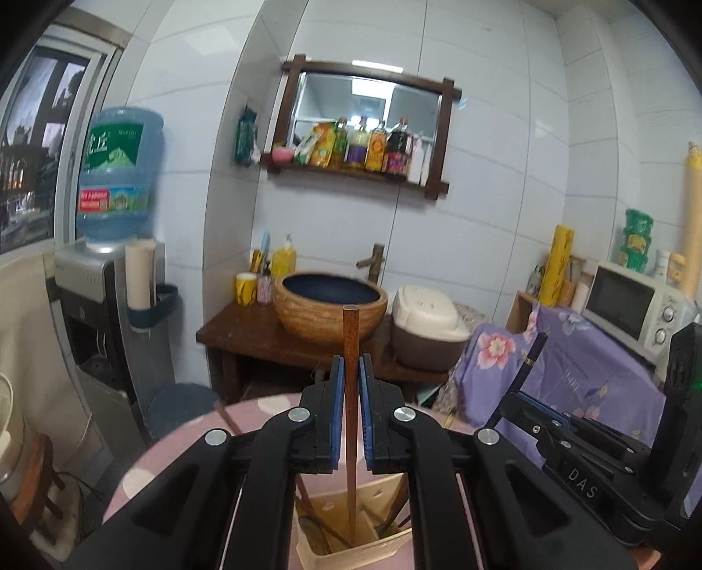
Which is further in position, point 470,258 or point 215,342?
point 470,258

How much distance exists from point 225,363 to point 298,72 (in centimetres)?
118.9

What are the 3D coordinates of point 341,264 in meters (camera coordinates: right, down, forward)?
(-0.046, -0.127, 1.134)

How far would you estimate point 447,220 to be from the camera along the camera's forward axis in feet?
3.52

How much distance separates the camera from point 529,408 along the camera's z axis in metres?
0.13

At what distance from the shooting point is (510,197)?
103.0 cm

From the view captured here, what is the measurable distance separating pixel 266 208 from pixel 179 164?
18.29 inches

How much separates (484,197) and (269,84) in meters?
1.03

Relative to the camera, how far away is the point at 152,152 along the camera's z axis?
0.54m

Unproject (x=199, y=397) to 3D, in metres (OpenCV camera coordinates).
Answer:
(-0.537, 0.361, 0.789)

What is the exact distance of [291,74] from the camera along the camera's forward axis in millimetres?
845

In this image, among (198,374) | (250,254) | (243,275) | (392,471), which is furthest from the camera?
(250,254)

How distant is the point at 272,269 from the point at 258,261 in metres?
0.07

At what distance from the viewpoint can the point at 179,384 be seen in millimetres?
806

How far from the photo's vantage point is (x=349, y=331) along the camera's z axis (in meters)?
0.11

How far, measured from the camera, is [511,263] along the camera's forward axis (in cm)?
112.4

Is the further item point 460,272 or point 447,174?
point 460,272
